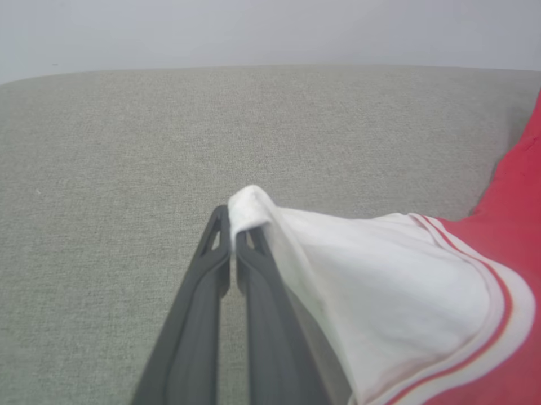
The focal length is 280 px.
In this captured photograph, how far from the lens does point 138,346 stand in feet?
0.496

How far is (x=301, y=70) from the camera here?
382 millimetres

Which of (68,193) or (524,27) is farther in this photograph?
(524,27)

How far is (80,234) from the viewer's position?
7.30 inches

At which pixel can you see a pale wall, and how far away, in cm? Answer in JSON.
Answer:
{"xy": [221, 28], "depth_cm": 52.7}

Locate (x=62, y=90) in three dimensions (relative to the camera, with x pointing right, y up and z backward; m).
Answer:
(-0.266, 0.144, -0.319)

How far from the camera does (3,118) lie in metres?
0.273

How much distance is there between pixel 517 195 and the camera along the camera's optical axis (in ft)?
0.785

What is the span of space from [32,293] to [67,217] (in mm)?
58

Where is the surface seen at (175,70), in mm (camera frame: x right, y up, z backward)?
(-132, 184, -366)

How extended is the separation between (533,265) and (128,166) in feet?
1.018

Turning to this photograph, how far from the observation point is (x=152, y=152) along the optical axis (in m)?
0.243

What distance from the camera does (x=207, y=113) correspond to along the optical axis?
0.949 feet

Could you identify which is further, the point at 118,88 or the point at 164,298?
the point at 118,88

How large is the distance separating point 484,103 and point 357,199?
0.860ft

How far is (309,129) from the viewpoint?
0.927 feet

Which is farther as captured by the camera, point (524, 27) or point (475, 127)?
point (524, 27)

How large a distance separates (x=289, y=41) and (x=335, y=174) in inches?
17.82
